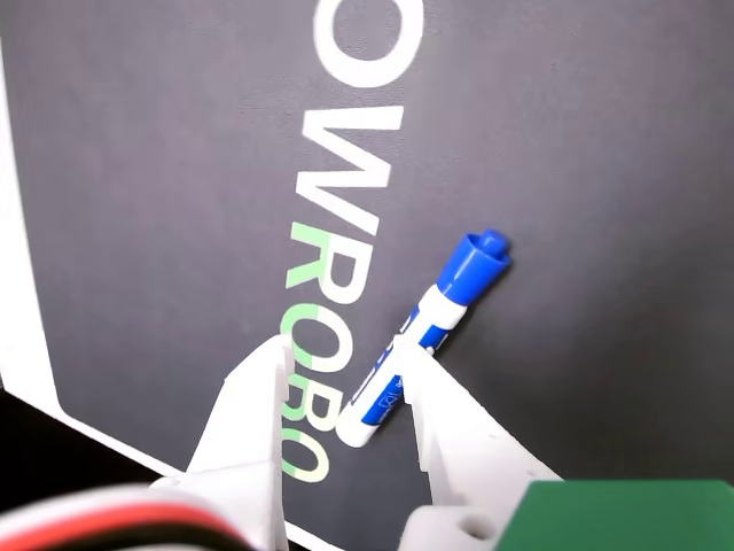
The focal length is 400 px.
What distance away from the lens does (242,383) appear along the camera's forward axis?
0.108 meters

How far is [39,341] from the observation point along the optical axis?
0.279m

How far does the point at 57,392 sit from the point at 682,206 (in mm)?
385

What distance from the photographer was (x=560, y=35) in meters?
0.122

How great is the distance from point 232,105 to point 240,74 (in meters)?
0.013

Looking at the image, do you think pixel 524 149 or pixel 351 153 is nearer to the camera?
pixel 524 149

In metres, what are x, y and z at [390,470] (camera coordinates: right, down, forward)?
(0.013, 0.100, 0.210)

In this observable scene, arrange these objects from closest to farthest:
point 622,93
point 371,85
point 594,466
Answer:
point 622,93 → point 371,85 → point 594,466

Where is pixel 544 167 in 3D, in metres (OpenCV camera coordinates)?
(0.061, -0.039, 0.136)

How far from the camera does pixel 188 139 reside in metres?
0.180

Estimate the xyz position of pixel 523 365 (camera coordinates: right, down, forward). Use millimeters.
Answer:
(65, 35, 164)

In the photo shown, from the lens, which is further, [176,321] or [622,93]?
[176,321]

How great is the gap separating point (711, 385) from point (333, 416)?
161mm

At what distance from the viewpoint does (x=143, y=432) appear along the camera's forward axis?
276 millimetres

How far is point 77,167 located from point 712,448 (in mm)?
316

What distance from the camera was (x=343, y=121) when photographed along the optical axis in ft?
0.503

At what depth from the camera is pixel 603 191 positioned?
0.133m

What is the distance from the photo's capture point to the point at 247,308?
8.01 inches

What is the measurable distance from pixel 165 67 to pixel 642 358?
0.225 metres

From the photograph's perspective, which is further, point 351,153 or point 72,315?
point 72,315

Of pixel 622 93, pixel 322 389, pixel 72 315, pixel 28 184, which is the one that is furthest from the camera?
pixel 72 315

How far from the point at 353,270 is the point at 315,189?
0.038 m

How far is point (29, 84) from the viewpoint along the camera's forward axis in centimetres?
20.1
